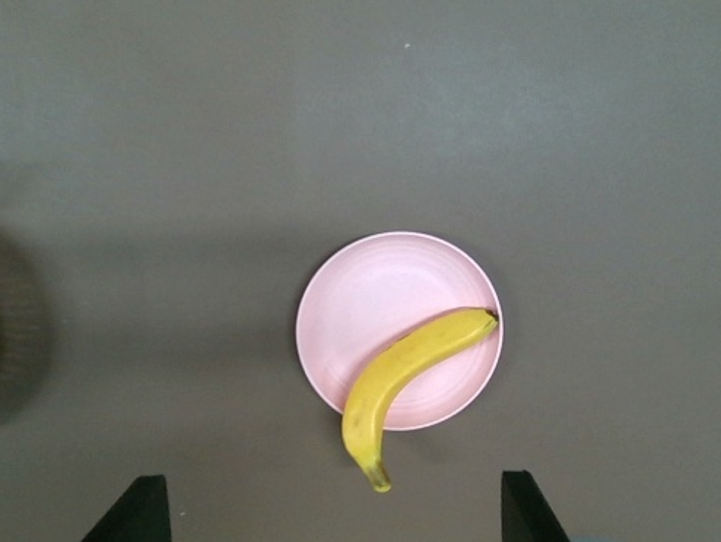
Find the pink plate and give the pixel. (x=372, y=303)
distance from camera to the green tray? I don't see a green tray.
depth of point (x=480, y=265) The picture puts point (x=480, y=265) at a depth of 54.6 cm.
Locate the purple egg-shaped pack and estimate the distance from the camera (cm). This photo doesn't show any purple egg-shaped pack.
